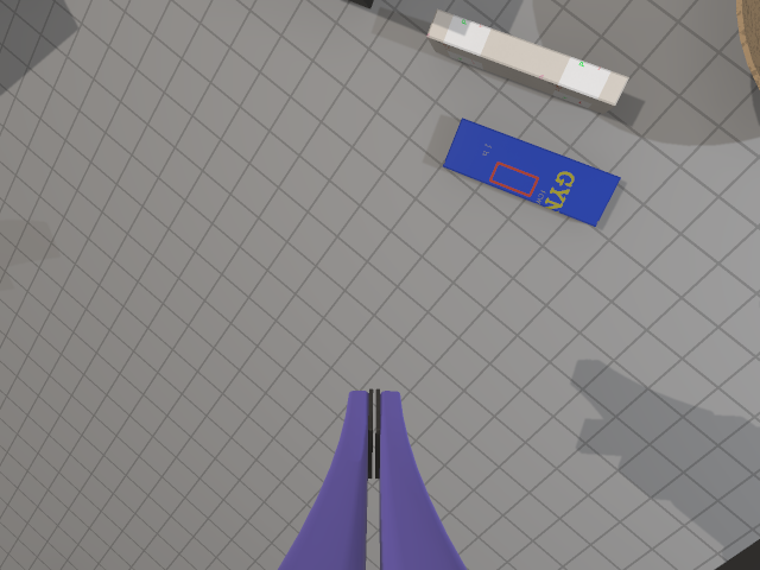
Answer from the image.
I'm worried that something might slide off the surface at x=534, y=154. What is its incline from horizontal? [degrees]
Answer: 1 deg
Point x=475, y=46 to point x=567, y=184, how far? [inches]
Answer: 3.2 inches
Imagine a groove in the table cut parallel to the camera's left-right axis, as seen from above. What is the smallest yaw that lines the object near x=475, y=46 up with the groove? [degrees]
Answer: 22 deg
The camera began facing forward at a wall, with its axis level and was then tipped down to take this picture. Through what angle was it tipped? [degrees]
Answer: 71 deg
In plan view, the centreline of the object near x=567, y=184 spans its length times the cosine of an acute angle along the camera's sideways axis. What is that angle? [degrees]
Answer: 21 deg
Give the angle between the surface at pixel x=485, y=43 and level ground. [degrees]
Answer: 0 deg
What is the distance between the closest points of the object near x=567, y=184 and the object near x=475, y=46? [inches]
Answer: 1.0 inches
